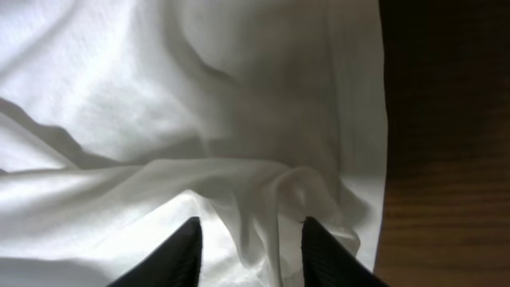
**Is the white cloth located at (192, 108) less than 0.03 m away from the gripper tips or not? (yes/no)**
no

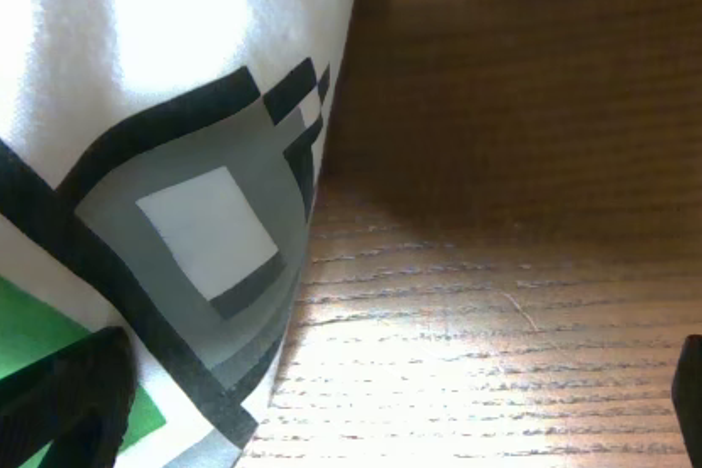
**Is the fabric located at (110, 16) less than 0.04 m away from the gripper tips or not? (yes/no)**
no

